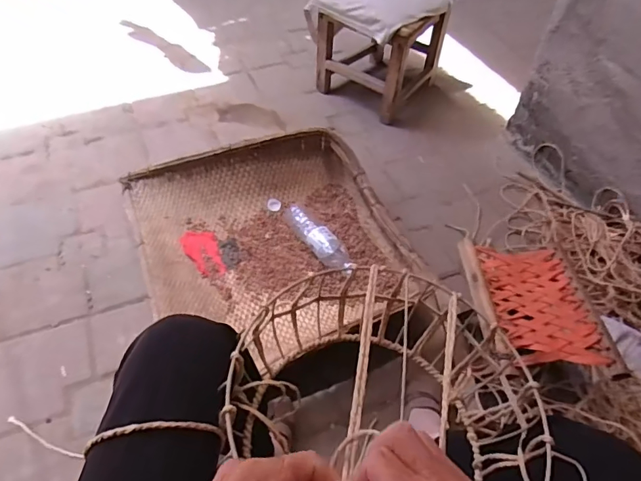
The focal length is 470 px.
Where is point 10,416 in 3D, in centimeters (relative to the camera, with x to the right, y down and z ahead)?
(-56.3, 32.0, 85.4)

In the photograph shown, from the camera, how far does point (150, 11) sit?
6.524ft

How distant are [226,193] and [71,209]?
0.404 m

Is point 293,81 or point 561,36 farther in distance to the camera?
point 293,81

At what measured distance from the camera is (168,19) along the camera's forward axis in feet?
6.373

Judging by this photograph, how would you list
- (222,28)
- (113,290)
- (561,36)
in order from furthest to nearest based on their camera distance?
(222,28) → (561,36) → (113,290)

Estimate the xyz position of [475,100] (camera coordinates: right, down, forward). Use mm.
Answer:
(542, -489, 1648)

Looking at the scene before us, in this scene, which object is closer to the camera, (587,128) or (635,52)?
(635,52)

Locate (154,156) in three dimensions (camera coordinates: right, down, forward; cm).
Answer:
(-49.1, -25.0, 139.1)

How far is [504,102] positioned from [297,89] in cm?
73.0

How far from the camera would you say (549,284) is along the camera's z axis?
907 mm

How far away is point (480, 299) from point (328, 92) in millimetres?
1010

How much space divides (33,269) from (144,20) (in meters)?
1.311

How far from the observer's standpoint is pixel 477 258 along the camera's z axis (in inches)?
35.94

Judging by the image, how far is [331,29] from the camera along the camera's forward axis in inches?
57.03

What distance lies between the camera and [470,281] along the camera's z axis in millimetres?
878

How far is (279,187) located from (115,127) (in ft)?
2.004

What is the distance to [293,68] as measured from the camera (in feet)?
5.615

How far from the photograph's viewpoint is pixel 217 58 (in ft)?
5.759

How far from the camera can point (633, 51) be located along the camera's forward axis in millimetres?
1046

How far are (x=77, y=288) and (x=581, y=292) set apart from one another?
105.7 centimetres

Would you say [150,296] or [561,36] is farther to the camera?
[561,36]

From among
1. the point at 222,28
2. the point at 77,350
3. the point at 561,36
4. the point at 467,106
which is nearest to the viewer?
the point at 77,350
